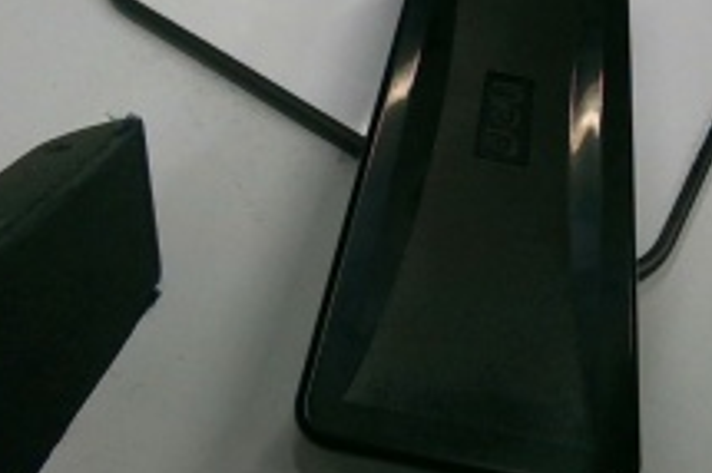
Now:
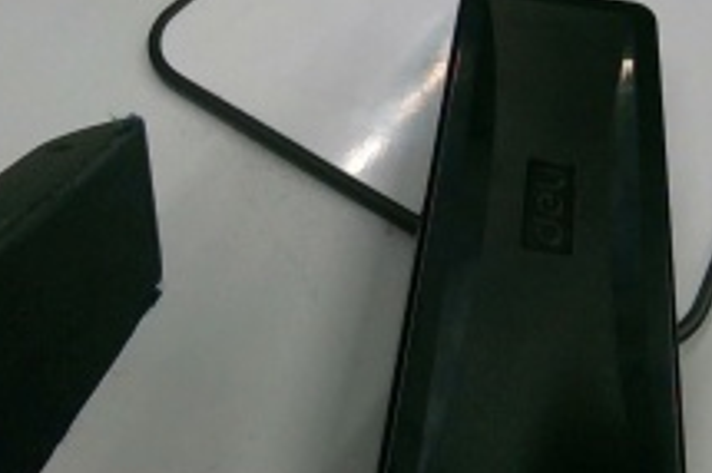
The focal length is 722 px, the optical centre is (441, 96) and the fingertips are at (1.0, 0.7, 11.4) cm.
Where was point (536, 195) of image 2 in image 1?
[493, 107]
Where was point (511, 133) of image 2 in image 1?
[470, 48]
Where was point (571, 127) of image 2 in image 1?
[533, 46]
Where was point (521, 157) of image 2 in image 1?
[479, 70]
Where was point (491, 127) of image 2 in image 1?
[450, 41]
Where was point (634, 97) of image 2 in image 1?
[601, 21]
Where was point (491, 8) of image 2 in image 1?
out of view
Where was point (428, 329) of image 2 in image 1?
[366, 239]
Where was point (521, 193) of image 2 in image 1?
[477, 105]
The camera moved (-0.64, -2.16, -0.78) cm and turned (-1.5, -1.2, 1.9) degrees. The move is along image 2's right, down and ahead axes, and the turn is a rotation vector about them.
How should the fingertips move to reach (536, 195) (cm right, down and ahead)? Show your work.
In image 1: (493, 107)
Lens distortion: small
Without the rotation = (493, 107) rotated by (1.5, 1.2, -1.9) degrees = (508, 86)
Shift in y = 86 - 195 = -109 px
Pixels from centre = 86 - 96 = -10 px
Depth = (focal length · move down - pixels from centre · move ahead) / shift = (722 · (-2.16) - (-10) · (-0.78)) / (-109) = (-1559.52 - 7.8) / (-109) = -1567.32 / (-109) = 14.4 cm
Right of the camera = (x - centre x) · depth / focal length = (536 - 441) · 14.4 / 722 = 1.9 cm
Down from the camera = (y - centre y) · depth / focal length = (195 - 96) · 14.4 / 722 = 2.0 cm
Offset = (right, down, depth) - fingertips = (1.9, 2.0, 14.4) - (1.0, 0.7, 11.4) = (0.9, 1.3, 3.0) cm
Between the fingers? no
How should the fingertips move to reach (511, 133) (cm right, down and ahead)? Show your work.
In image 1: (470, 48)
Lens distortion: small
Without the rotation = (470, 48) rotated by (1.5, 1.2, -1.9) degrees = (483, 28)
Shift in y = 28 - 133 = -105 px
Pixels from centre = 28 - 96 = -68 px
Depth = (focal length · move down - pixels from centre · move ahead) / shift = (722 · (-2.16) - (-68) · (-0.78)) / (-105) = (-1559.52 - 53.04) / (-105) = -1612.56 / (-105) = 15.4 cm
Right of the camera = (x - centre x) · depth / focal length = (511 - 441) · 15.4 / 722 = 1.5 cm
Down from the camera = (y - centre y) · depth / focal length = (133 - 96) · 15.4 / 722 = 0.8 cm
Offset = (right, down, depth) - fingertips = (1.5, 0.8, 15.4) - (1.0, 0.7, 11.4) = (0.5, 0.1, 4.0) cm
Between the fingers? no
